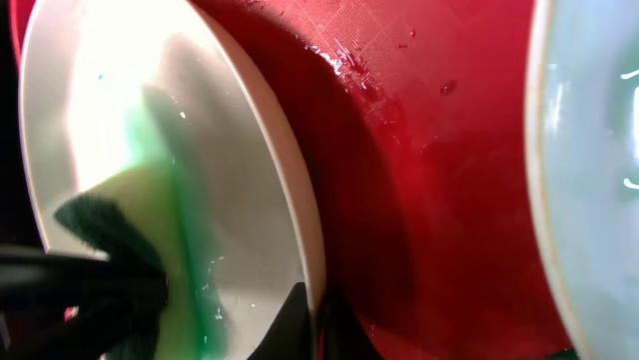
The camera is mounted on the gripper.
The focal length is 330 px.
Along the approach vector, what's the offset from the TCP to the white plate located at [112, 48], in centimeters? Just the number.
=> 6
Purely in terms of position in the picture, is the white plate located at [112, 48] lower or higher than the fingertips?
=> Higher
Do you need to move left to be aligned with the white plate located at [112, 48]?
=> Yes
